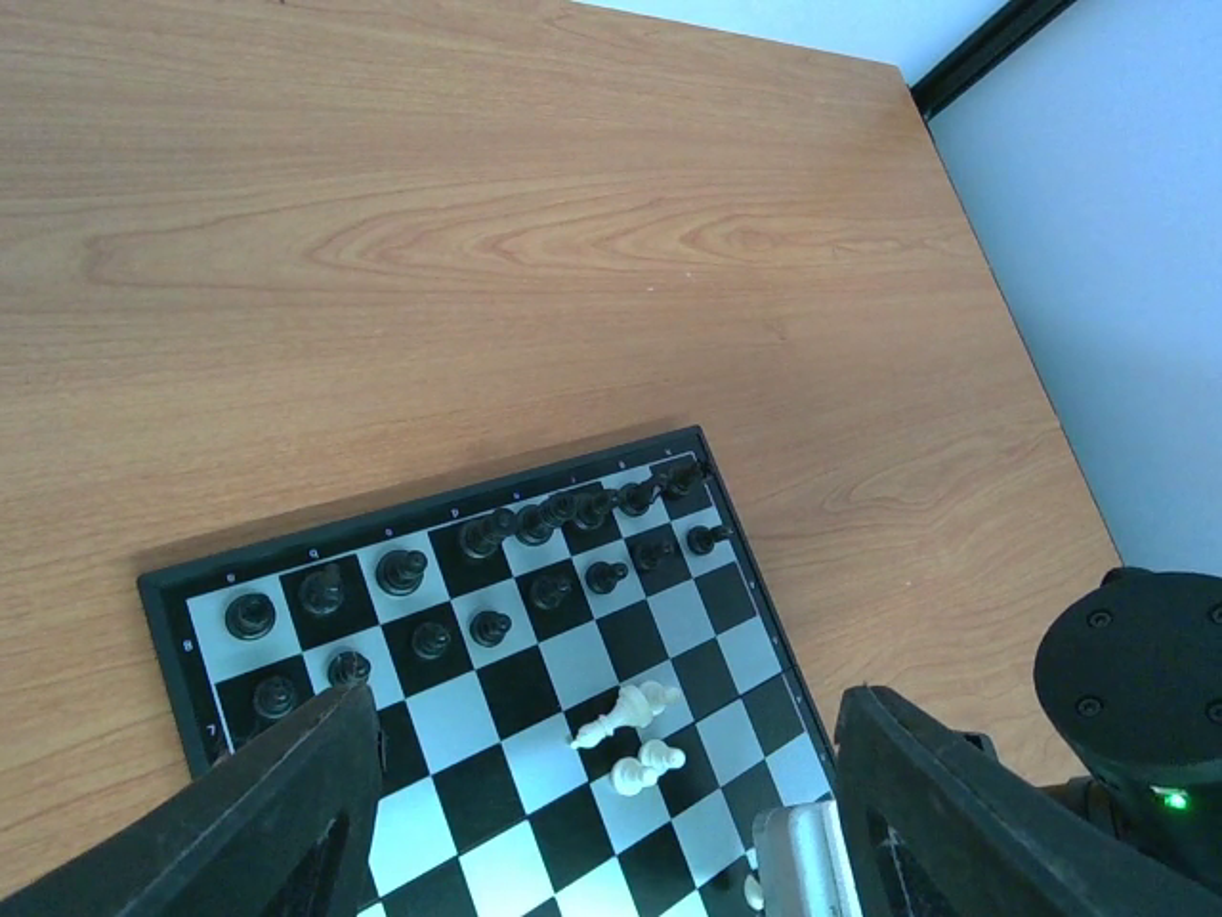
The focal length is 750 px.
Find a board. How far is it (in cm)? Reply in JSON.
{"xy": [503, 822], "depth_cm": 30.4}
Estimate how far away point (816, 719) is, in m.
0.398
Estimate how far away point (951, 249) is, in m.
0.659
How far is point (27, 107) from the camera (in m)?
0.318
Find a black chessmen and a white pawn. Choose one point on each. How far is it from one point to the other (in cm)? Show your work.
Black chessmen: pixel (252, 612), depth ≈ 28.2 cm
White pawn: pixel (631, 774), depth ≈ 33.0 cm
Gap across the image ≈ 16.7 cm
Depth gap = 33.0 - 28.2 = 4.8 cm
Distance = sqrt(gap across the image^2 + depth gap^2) = sqrt(16.7^2 + 4.8^2) = 17.4 cm
